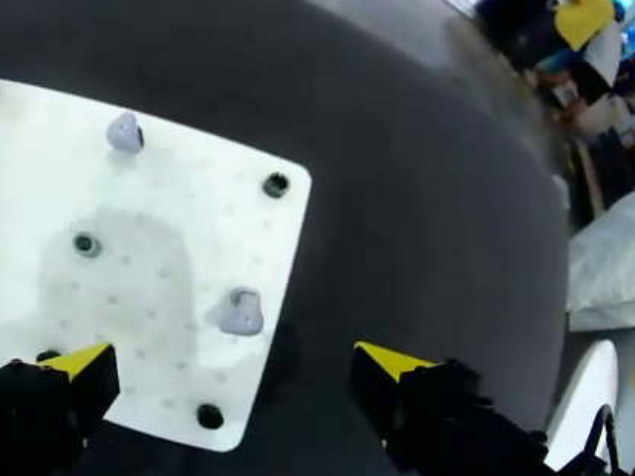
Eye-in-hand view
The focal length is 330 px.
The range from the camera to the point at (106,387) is 7.7 cm.
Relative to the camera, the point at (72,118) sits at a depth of 13.1 cm.
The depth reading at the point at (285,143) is 18.6 cm.
